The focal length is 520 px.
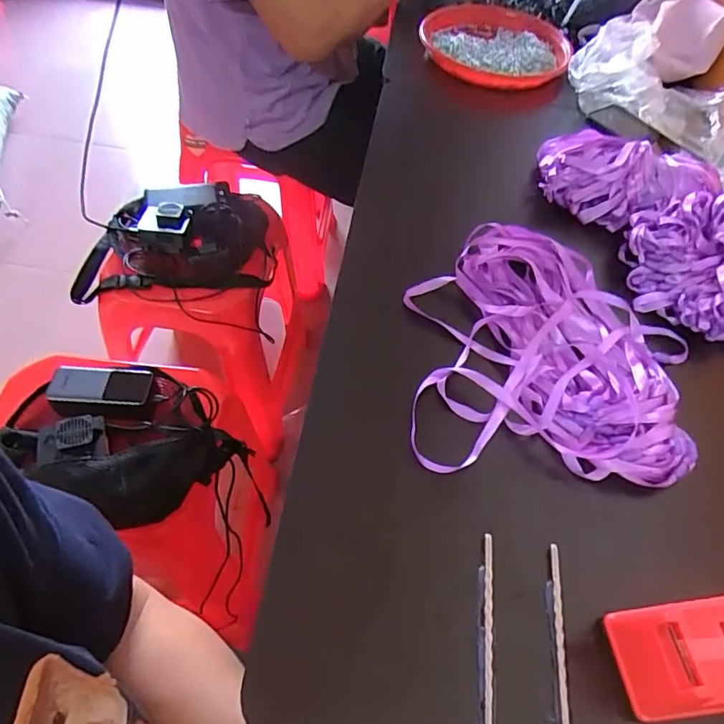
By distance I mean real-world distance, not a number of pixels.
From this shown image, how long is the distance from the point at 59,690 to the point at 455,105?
0.881m

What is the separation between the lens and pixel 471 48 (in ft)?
2.669

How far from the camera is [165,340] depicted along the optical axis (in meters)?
0.942

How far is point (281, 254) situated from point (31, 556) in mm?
947

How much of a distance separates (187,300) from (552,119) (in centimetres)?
64.4

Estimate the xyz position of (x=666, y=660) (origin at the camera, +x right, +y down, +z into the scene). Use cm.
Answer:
(17.4, 17.1, 29.8)

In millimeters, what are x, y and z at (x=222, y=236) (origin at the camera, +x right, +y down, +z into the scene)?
(-247, -222, 920)

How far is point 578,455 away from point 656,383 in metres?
0.112

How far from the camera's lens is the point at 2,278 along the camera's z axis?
1.585m

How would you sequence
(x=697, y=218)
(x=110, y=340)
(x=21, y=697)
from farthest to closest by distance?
(x=110, y=340)
(x=697, y=218)
(x=21, y=697)

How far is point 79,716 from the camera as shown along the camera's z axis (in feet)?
0.865

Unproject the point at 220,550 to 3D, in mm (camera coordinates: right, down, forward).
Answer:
(-200, 265, 732)

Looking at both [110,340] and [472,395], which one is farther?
[110,340]

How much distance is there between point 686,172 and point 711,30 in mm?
359

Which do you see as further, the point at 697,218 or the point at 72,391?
the point at 72,391

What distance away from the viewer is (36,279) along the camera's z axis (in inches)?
62.34

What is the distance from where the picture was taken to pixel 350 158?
1032 millimetres

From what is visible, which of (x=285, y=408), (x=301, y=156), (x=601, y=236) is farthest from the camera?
(x=285, y=408)

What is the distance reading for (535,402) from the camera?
0.448 meters

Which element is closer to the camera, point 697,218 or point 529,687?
point 529,687

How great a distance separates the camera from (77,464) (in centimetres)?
62.2

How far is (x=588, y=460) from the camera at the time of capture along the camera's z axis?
16.39 inches

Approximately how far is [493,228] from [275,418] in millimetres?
749
